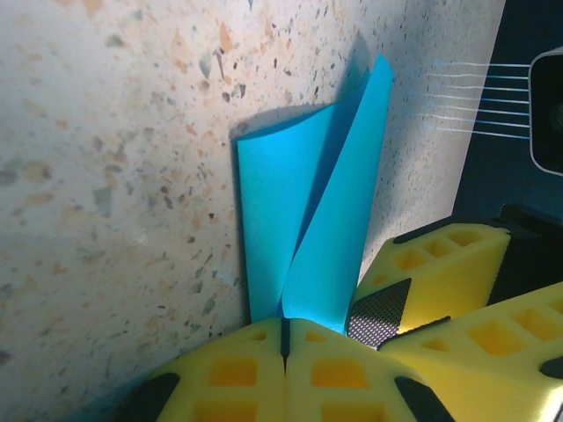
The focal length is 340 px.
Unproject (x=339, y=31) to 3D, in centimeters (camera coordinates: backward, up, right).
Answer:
(-9.4, 4.9, 1.6)

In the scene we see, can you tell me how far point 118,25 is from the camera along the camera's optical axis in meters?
0.044

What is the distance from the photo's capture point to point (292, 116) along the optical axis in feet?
0.275

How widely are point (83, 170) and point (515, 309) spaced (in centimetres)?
10.5

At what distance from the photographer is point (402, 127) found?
173 millimetres

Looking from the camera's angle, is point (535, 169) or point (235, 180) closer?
point (235, 180)

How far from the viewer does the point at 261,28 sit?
2.63 inches

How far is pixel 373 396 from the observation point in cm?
5.5

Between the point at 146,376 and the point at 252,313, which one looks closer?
the point at 146,376

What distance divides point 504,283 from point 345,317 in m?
0.060

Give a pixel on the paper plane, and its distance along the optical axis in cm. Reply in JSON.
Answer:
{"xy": [303, 238], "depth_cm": 9.5}

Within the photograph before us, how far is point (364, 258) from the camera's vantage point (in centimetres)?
17.0

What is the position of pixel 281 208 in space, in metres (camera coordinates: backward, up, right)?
(-0.082, 0.000, 0.000)

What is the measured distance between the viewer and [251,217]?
0.075 m

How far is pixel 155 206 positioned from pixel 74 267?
15mm

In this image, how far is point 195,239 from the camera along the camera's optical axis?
0.065 metres

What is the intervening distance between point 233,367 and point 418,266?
7.6 centimetres
